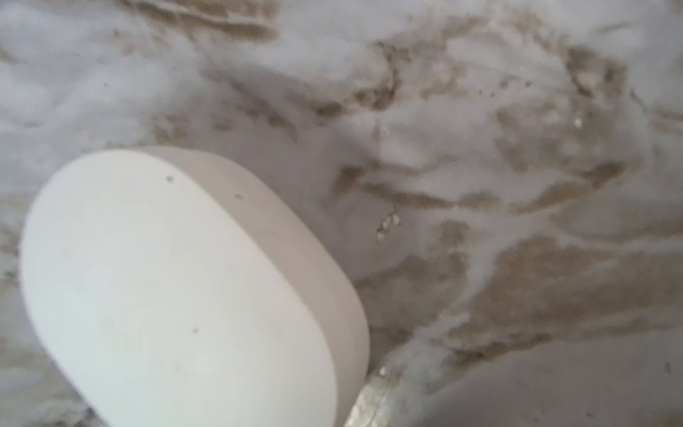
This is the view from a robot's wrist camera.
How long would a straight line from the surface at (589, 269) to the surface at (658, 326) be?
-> 1.6 cm.
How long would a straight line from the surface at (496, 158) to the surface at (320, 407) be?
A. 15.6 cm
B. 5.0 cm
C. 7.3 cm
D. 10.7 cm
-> B. 5.0 cm
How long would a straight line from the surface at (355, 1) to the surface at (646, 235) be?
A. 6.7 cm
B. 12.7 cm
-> A. 6.7 cm
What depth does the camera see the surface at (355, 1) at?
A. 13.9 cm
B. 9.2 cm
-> B. 9.2 cm
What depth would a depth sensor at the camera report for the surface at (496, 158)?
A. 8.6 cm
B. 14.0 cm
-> A. 8.6 cm
